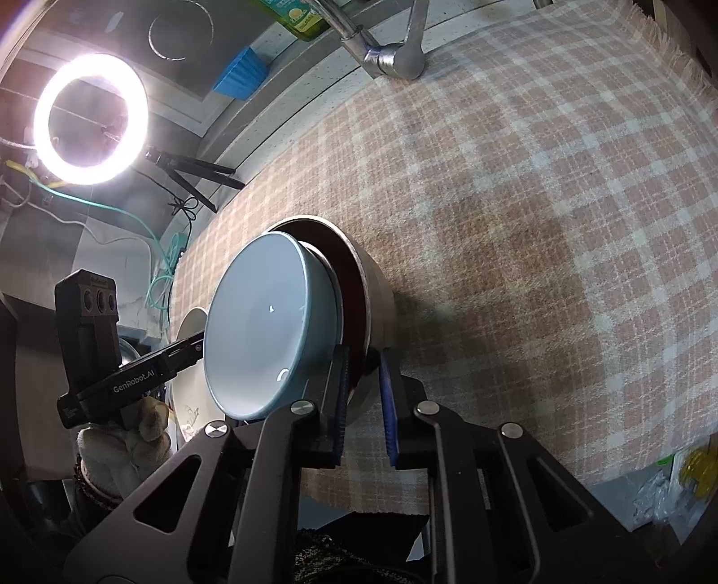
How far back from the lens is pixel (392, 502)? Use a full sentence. The z-distance from the camera to pixel (392, 502) is 161 mm.
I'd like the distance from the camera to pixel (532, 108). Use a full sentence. The range from the camera to pixel (532, 108) is 159 mm.
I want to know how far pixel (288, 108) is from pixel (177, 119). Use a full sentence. The direct distance between pixel (288, 108) and pixel (177, 119) works out to 325 mm.
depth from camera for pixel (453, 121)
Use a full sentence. The estimated depth of pixel (453, 121) from the camera is 202 mm.
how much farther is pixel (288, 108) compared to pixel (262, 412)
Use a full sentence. The distance from the camera to pixel (288, 108) minus the distance to pixel (262, 412) comes out to 313 mm.
